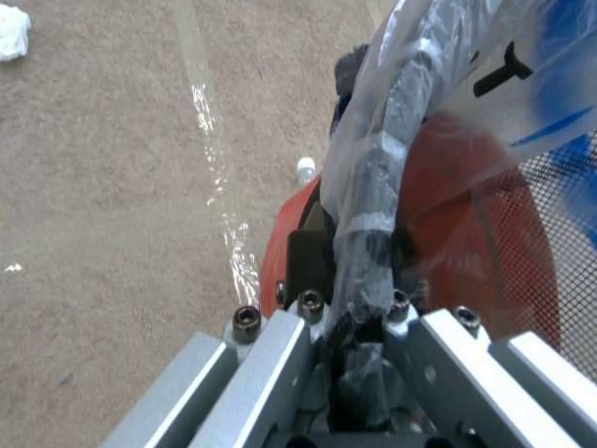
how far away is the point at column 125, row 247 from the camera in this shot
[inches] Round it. Approximately 17 inches
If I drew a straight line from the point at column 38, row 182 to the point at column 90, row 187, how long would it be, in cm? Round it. Approximately 5 centimetres
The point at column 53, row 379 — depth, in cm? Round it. Approximately 35 centimetres
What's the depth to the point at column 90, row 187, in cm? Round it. Approximately 43 centimetres
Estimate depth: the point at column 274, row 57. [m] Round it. Approximately 0.66 metres
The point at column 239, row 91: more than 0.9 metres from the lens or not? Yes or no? No
